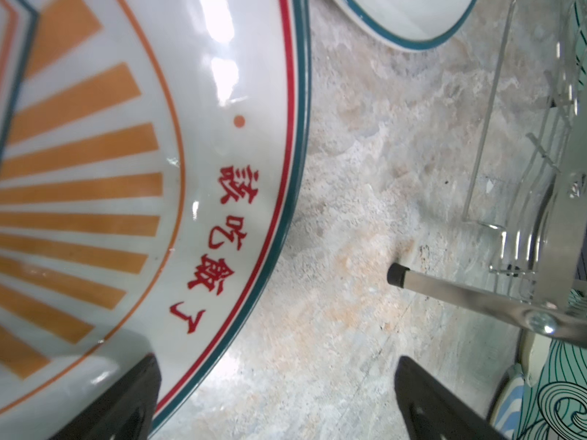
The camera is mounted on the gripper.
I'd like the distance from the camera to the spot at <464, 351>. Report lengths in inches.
about 12.8 in
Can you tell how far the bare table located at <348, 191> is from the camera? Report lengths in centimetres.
about 15.1 cm
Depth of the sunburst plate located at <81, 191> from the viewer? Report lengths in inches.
about 2.9 in
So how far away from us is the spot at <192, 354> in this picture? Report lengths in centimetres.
about 9.9 cm
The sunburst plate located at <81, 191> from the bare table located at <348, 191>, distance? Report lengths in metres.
about 0.126 m
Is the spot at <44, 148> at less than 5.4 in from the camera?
yes
